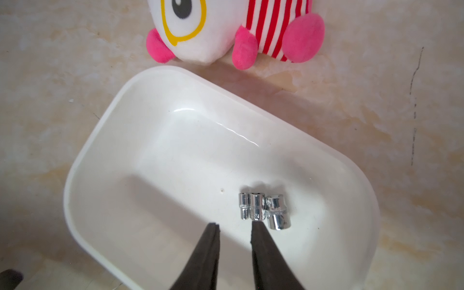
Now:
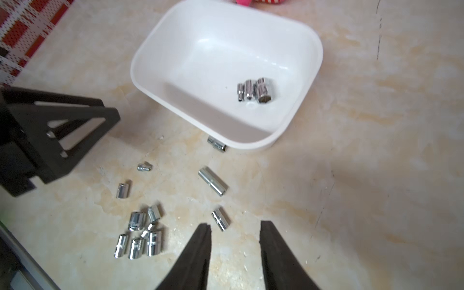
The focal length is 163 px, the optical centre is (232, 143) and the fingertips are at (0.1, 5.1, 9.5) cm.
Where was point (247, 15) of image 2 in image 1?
[249, 112]
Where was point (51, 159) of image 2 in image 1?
out of view
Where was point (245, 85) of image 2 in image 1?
[250, 198]
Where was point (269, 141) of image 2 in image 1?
out of view
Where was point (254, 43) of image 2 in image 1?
[263, 137]
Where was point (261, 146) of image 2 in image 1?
out of view
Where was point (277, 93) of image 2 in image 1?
[292, 206]
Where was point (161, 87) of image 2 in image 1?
[121, 187]
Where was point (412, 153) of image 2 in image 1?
out of view
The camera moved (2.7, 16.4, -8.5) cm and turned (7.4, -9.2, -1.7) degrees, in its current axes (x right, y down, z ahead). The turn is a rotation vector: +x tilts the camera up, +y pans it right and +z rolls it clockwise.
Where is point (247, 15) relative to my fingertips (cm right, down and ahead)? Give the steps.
Same point in image 1: (249, 112)
Lens distortion: small
With the camera's turn undone = (249, 112) rotated by (-7.4, 9.2, 1.7) degrees = (276, 134)
Parallax in y = 134 − 15 = 119 px
Pixels from centre = 134 − 143 = -9 px
Depth = (focal length × move down − pixels from centre × move ahead) / parallax = (163 × 16.4 − (-9) × (-8.5)) / 119 = (2673.2 − 76.5) / 119 = 2596.7 / 119 = 21.8 cm
Right of the camera ≈ 2.0 cm
Down from the camera ≈ -16.0 cm
From the fingertips = (right, down, depth) − fingertips = (2.0, -16.0, 21.8) − (0.1, 5.1, 9.5) = (1.9, -21.1, 12.3) cm
Between the fingers? no
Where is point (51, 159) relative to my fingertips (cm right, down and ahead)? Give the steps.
Same point in image 1: out of view, so can't triangulate
Depth ≈ 15.3 cm
Right of the camera = (x − centre x) × depth / focal length = (51 − 232) × 15.3 / 163 = -17.0 cm
Down from the camera = (y − centre y) × depth / focal length = (159 − 143) × 15.3 / 163 = 1.5 cm
From the fingertips = (right, down, depth) − fingertips = (-17.0, 1.5, 15.3) − (0.1, 5.1, 9.5) = (-17.1, -3.6, 5.8) cm
Between the fingers? no
